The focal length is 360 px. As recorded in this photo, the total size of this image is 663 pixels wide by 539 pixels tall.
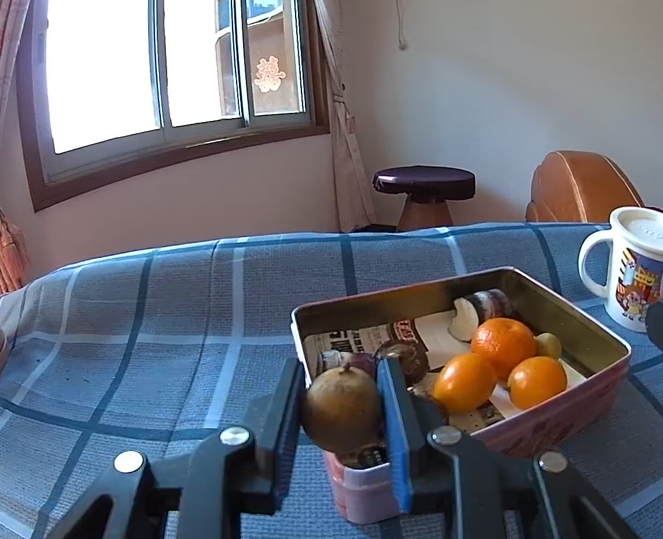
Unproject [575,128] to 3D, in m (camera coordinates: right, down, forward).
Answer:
(1.578, -0.931, 1.765)

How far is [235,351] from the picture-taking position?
28.2cm

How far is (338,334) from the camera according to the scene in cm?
27.6

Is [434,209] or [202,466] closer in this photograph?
[202,466]

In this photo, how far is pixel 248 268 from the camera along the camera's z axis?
0.331m

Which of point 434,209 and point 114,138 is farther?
point 434,209

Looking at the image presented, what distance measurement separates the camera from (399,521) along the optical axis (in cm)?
14.2

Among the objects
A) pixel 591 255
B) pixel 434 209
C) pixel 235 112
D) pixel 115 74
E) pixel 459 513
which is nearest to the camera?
pixel 459 513

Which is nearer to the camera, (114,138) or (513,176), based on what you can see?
(114,138)

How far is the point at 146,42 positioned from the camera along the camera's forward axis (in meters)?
1.090

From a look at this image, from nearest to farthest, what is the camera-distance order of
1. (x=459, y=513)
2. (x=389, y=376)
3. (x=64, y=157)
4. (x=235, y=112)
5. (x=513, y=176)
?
(x=459, y=513) < (x=389, y=376) < (x=64, y=157) < (x=235, y=112) < (x=513, y=176)

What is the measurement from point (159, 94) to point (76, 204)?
57.4cm

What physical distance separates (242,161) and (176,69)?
561 mm

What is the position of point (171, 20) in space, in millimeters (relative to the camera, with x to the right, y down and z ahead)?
(-712, -1103, 1161)

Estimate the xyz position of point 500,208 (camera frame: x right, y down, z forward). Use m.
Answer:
(1.170, -0.432, 2.234)

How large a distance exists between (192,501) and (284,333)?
0.246 m

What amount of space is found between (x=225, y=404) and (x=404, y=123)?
2.425 meters

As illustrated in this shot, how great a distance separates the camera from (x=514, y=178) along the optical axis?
2107 millimetres

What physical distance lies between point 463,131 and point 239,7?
160.6 centimetres

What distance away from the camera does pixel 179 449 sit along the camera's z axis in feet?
0.616

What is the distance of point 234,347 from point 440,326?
0.572 feet

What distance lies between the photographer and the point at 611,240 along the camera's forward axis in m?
0.255

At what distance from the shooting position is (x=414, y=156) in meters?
2.365
